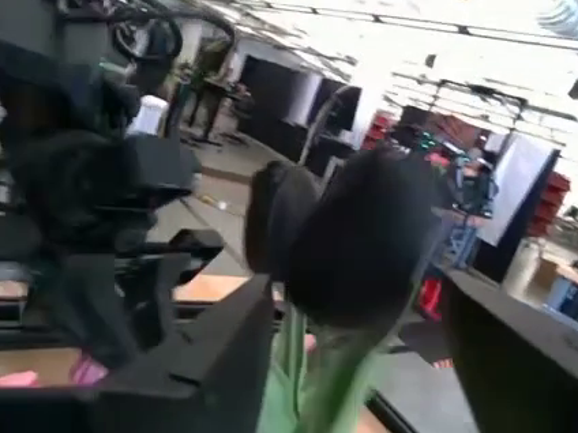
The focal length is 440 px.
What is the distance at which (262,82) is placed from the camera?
16.634ft

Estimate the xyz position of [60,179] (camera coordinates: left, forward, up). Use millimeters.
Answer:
(127, 252, 21)

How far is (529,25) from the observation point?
399.8cm

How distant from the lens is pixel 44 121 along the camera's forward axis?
0.841 ft

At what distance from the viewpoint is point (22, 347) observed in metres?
0.48

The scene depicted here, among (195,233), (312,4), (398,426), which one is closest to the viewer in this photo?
(195,233)

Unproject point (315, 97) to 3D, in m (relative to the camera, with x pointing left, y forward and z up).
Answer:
(-0.293, 4.835, 1.297)

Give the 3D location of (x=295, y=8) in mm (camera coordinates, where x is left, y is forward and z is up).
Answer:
(-73, 4986, 2332)

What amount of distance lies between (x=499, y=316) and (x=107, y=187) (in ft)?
0.74

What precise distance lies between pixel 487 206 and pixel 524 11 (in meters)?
1.91

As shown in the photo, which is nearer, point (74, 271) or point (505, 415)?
point (505, 415)

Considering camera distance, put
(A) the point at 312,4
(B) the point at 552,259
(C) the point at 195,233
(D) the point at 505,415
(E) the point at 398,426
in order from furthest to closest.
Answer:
(A) the point at 312,4
(B) the point at 552,259
(E) the point at 398,426
(C) the point at 195,233
(D) the point at 505,415

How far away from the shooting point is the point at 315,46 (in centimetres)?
511.4

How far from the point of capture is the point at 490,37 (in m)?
4.20

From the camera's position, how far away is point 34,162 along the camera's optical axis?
0.832 feet

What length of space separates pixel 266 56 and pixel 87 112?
17.013ft

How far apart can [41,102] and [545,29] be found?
4746 mm

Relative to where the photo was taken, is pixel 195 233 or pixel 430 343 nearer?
pixel 195 233

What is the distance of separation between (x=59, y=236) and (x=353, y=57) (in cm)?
519.5

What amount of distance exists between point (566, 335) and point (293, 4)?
5466 mm

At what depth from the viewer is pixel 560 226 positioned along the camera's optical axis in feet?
14.29

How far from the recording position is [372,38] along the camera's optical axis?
486.7 centimetres

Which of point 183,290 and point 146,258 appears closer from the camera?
point 146,258
